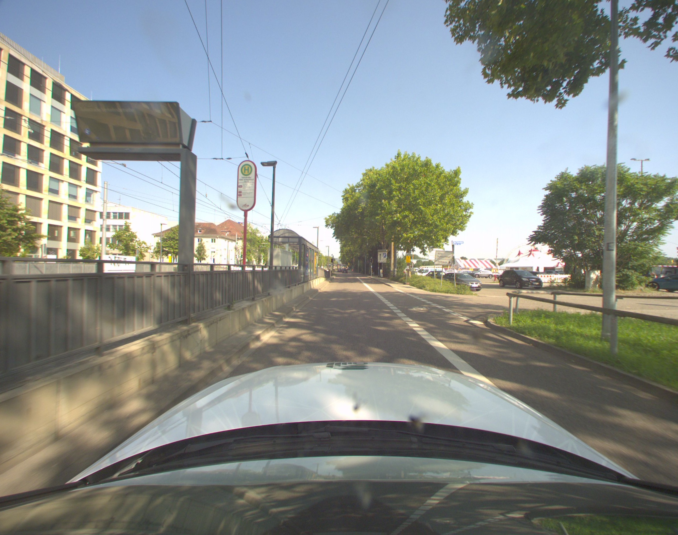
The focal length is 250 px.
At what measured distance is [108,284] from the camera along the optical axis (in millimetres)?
14003

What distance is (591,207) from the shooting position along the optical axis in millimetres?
18074

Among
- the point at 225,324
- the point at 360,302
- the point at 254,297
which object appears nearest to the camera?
the point at 225,324

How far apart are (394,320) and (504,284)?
2207cm

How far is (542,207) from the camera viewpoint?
70.1 feet

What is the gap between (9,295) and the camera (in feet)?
32.5

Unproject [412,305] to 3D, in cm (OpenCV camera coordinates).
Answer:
(264, 150, 974)

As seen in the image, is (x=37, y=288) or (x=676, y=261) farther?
(x=676, y=261)

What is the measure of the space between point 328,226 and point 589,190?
31827mm

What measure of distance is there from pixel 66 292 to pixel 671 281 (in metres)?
38.6

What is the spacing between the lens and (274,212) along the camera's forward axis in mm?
9182

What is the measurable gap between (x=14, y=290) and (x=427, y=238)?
23263 millimetres

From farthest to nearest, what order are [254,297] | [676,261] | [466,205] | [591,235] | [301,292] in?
[676,261], [466,205], [591,235], [301,292], [254,297]

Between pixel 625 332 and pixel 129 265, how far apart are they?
2696 cm

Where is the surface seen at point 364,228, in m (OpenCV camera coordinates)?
(3.69, -6.51, 44.73)

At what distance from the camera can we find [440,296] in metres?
13.4

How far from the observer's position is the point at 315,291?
15.4 meters

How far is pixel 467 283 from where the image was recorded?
16.9 m

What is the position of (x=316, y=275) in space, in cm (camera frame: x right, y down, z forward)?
(-223, 78, 2065)

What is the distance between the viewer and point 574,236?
742 inches

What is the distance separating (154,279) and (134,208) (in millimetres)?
80398

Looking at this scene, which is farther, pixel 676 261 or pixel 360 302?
pixel 676 261

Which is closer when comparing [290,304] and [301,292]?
[290,304]
